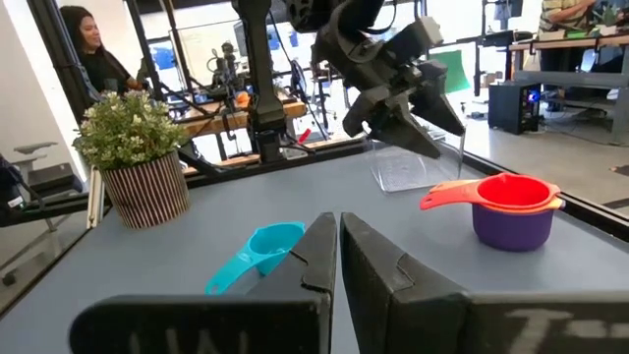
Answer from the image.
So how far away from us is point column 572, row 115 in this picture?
123.2 in

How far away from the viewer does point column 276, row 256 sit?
14.1 in

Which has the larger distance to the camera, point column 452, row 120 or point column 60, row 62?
Point column 60, row 62

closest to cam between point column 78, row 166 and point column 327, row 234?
Point column 327, row 234

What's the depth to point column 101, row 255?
20.5 in

